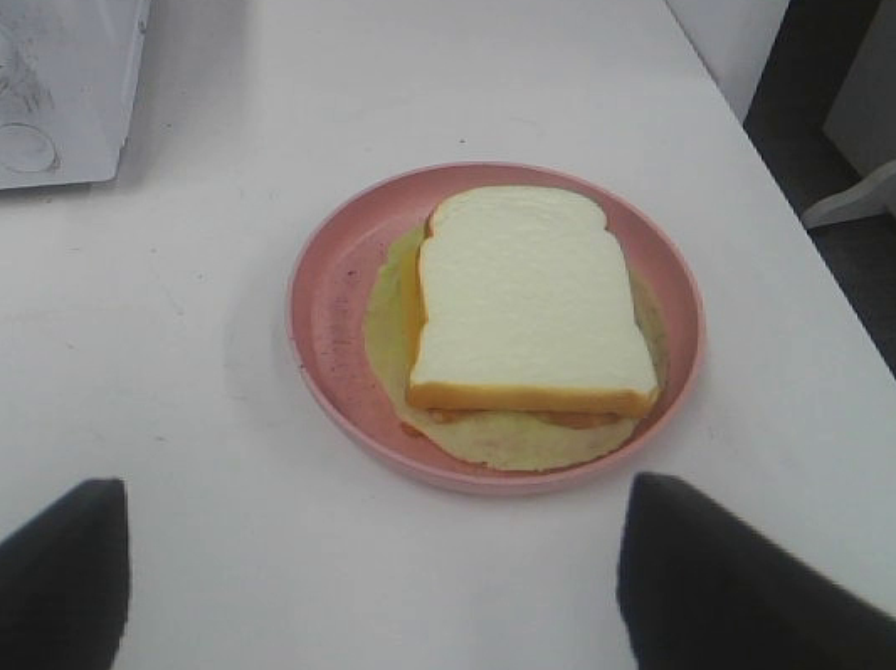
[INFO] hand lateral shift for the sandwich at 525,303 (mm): right 76
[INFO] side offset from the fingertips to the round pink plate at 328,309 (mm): left 18
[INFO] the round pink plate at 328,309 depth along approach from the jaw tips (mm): 320
